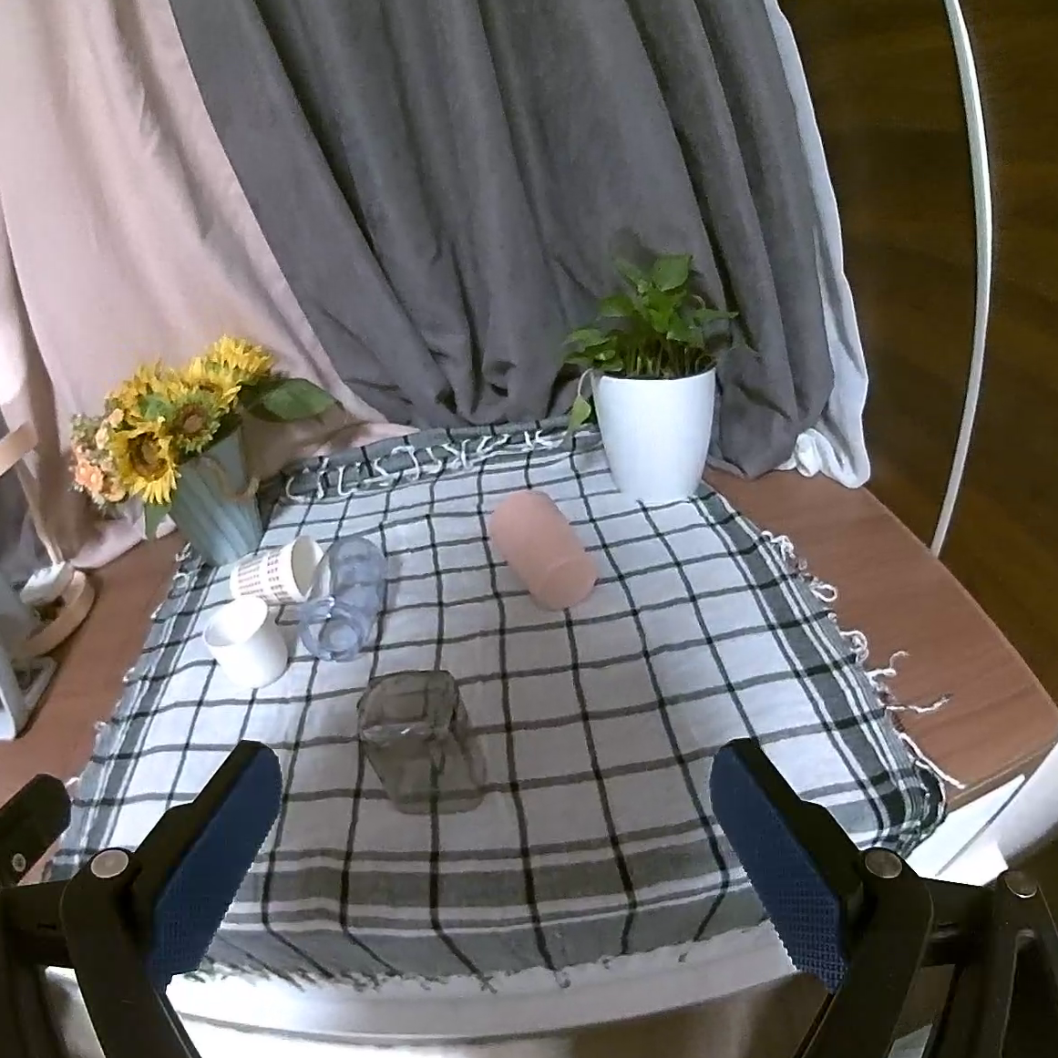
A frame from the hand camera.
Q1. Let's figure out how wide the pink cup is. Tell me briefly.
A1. About 6.4 centimeters across.

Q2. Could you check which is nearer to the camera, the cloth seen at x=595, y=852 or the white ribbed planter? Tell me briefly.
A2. The cloth, I think.

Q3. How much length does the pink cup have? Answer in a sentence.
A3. It measures roughly 12.3 centimeters.

